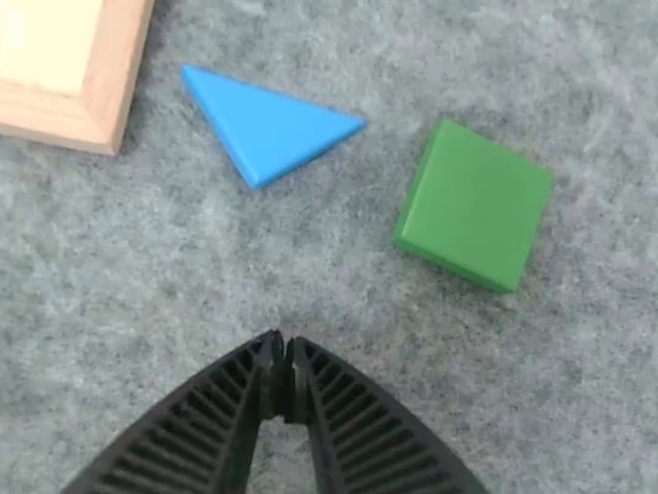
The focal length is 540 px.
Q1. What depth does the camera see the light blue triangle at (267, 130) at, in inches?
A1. It's about 5.4 in away.

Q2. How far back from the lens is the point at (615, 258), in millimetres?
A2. Maybe 161 mm.

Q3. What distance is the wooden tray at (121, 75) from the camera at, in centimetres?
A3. Approximately 13.0 cm.

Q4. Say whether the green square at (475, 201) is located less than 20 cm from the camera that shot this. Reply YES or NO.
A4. YES

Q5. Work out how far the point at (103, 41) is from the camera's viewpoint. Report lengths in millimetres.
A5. Looks like 131 mm.

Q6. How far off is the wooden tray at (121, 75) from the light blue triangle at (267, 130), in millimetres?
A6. About 36 mm apart.

